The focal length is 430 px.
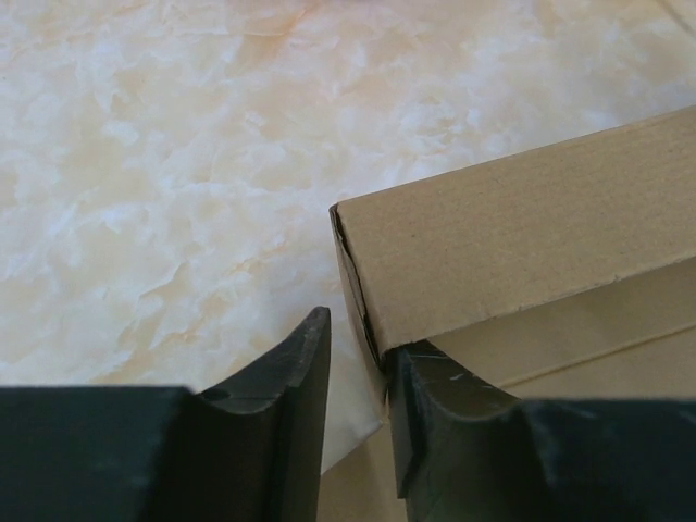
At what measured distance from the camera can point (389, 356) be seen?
11.0 centimetres

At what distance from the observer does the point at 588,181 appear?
0.404ft

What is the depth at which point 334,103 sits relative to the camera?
0.835 ft

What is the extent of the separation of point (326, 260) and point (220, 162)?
0.09 m

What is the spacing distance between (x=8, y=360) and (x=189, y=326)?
0.09 metres

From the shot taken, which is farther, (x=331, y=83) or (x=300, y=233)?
(x=331, y=83)

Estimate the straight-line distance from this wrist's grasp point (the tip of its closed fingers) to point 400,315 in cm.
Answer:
4.3

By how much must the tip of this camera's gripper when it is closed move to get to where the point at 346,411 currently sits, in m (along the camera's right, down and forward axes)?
(-0.004, 0.048, 0.040)

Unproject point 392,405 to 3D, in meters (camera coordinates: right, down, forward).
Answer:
(0.011, 0.042, 0.123)

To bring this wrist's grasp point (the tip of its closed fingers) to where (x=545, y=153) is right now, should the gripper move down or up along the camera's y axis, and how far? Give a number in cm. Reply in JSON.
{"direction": "up", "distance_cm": 5.2}

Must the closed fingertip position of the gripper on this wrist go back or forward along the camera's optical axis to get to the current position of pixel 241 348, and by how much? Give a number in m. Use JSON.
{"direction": "forward", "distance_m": 0.052}

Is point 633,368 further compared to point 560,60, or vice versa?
point 560,60

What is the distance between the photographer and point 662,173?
4.77 inches

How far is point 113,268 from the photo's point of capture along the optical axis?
0.22 metres

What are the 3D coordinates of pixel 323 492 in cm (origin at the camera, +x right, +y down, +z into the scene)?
(-1.3, 9.7, 17.8)

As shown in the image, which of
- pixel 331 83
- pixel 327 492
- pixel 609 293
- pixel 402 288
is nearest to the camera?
pixel 402 288

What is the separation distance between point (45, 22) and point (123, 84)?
0.09m

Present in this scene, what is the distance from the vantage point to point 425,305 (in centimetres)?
10.8

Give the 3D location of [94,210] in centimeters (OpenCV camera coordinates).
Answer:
(-14.4, -2.8, 23.3)

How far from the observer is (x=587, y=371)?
19.0 cm

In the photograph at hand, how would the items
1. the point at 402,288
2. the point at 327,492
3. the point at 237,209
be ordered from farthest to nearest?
the point at 237,209
the point at 327,492
the point at 402,288

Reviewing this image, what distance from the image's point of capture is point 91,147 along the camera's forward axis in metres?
0.25

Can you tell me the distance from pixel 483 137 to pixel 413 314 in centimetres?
16.9

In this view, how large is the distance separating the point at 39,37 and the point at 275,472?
0.35 m

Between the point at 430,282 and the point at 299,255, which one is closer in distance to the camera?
the point at 430,282

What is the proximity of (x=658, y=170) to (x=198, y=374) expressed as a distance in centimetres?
19.5

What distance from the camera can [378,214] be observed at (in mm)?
123
